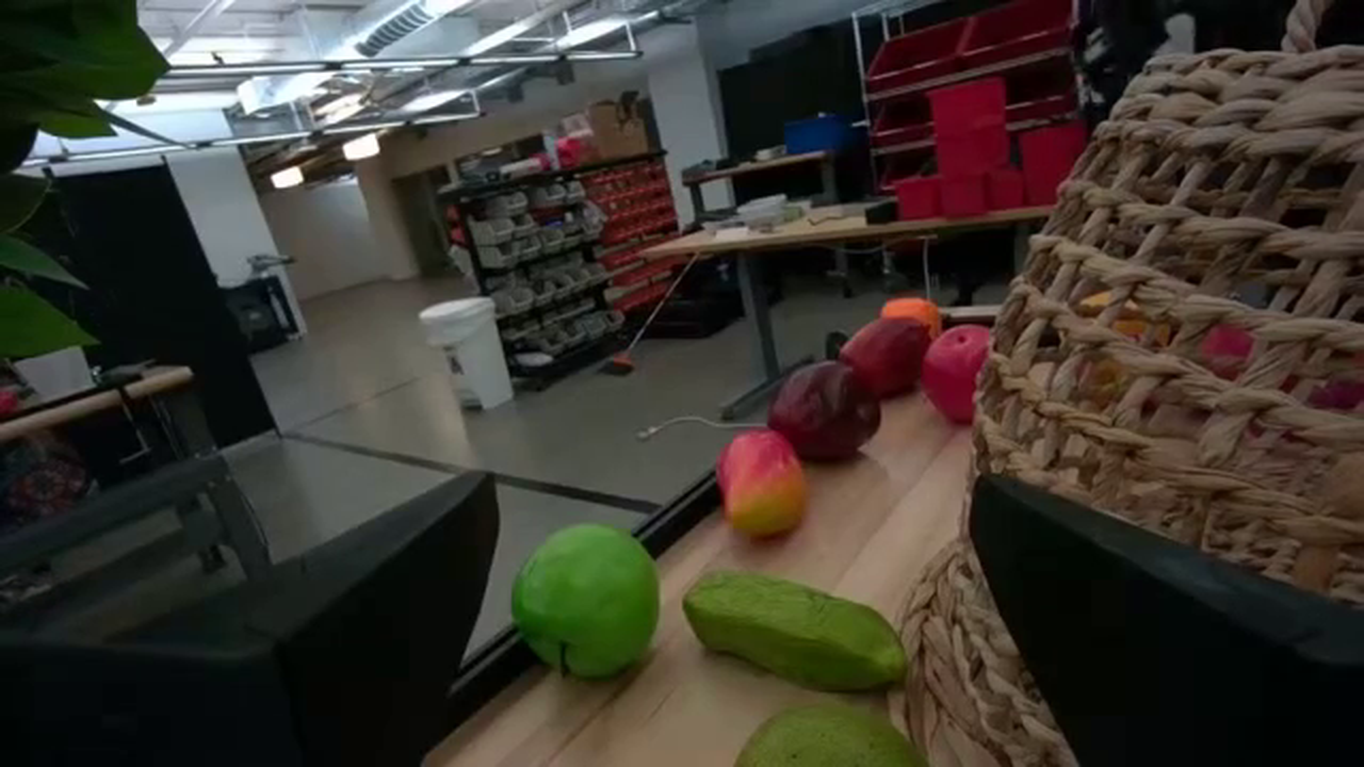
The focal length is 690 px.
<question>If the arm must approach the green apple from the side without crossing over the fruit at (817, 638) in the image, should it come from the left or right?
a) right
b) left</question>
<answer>b) left</answer>
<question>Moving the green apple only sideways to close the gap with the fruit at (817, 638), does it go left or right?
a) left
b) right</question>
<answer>b) right</answer>
